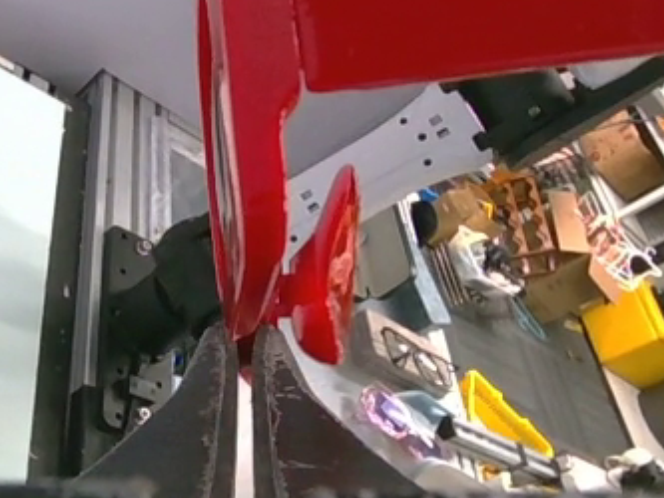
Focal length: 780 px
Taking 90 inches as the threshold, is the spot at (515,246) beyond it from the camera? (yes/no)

yes

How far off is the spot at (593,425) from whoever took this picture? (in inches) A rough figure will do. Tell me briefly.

The spot at (593,425) is at a depth of 143 inches.

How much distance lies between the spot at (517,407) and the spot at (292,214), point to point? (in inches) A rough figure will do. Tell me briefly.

The spot at (517,407) and the spot at (292,214) are 106 inches apart.

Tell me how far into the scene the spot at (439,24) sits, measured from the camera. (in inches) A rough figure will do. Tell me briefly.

The spot at (439,24) appears at a camera distance of 4 inches.

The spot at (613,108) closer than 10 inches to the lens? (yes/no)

no

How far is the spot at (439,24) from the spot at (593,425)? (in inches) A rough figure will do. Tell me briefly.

The distance separating the spot at (439,24) and the spot at (593,425) is roughly 149 inches.

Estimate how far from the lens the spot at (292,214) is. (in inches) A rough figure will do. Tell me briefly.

The spot at (292,214) is at a depth of 22 inches.

